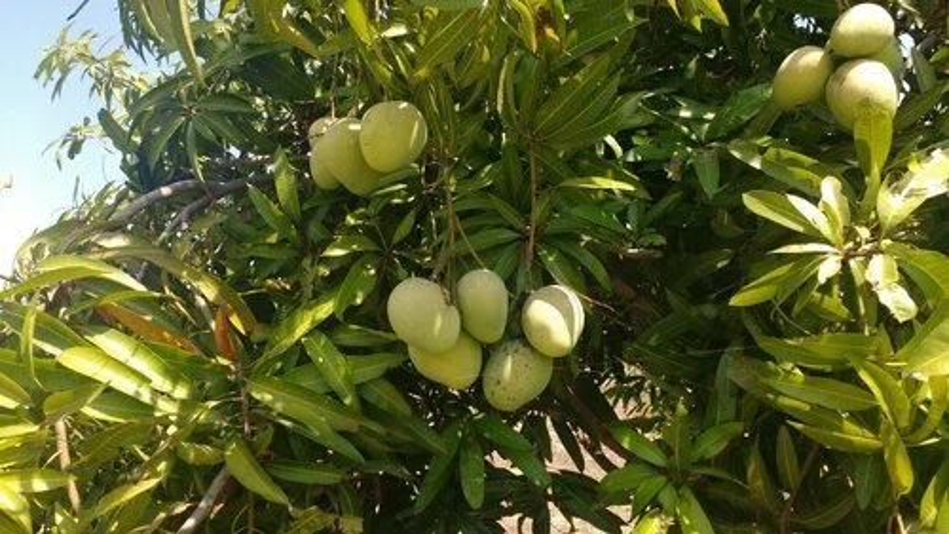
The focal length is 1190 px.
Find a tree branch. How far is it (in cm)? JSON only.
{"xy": [186, 187], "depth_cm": 186.9}
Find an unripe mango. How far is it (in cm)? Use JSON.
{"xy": [424, 316], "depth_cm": 149.1}
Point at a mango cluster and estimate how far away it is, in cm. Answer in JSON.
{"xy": [486, 325], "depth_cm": 153.8}
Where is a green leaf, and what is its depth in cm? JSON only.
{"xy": [116, 377], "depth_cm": 143.5}
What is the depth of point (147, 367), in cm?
148.7
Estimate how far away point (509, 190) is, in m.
1.670
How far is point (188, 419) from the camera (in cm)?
148.7
